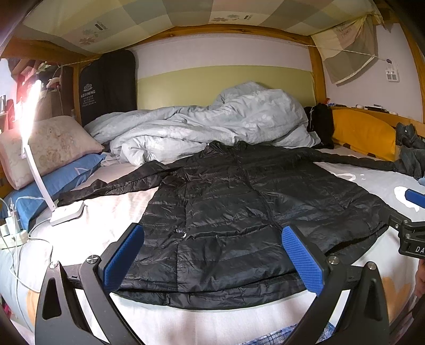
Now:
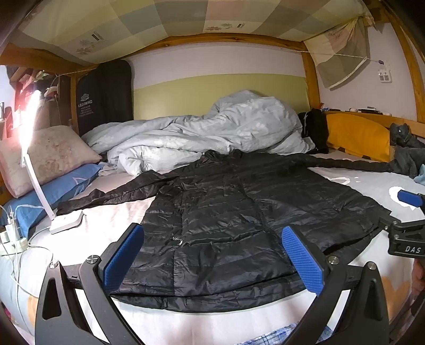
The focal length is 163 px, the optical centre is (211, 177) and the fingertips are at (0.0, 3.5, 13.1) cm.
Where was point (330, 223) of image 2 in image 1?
[337, 220]
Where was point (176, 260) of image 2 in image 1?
[179, 254]
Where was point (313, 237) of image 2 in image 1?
[320, 234]
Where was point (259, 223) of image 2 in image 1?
[265, 216]
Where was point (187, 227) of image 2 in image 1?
[191, 219]
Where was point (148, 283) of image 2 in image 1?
[150, 277]
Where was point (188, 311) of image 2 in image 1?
[191, 308]
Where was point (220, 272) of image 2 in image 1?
[225, 267]
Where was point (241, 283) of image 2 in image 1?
[247, 279]
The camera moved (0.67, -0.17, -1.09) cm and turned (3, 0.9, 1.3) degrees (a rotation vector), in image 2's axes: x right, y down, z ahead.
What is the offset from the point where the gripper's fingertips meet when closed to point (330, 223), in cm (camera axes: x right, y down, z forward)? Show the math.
Match in image 1: (337, 220)
Lens distortion: too large to triangulate
Depth by eye ≈ 22.0 cm
Right of the camera ≈ 20.6 cm
Down from the camera ≈ 8.0 cm
Offset = (right, down, depth) − fingertips = (20.6, 8.0, 22.0) − (0.0, 3.5, 13.1) = (20.6, 4.5, 8.9) cm
Between the fingers? no
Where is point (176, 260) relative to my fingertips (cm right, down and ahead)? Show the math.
Match in image 1: (179, 254)
Lens distortion: too large to triangulate
Depth by eye ≈ 21.9 cm
Right of the camera ≈ -5.4 cm
Down from the camera ≈ 12.5 cm
Offset = (right, down, depth) − fingertips = (-5.4, 12.5, 21.9) − (0.0, 3.5, 13.1) = (-5.4, 9.0, 8.8) cm
Between the fingers? no
